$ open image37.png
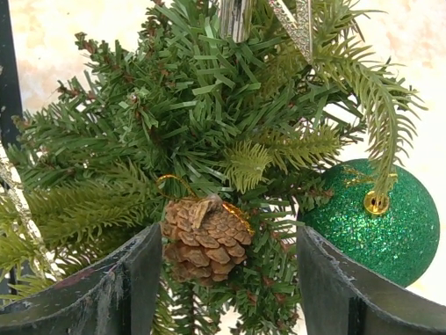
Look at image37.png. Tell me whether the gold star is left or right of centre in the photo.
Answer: right
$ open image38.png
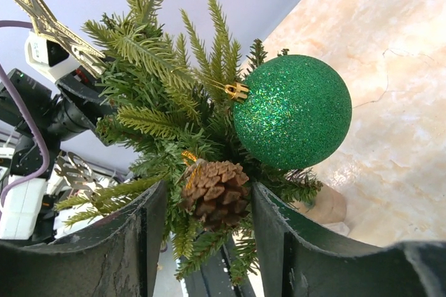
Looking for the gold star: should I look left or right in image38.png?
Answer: left
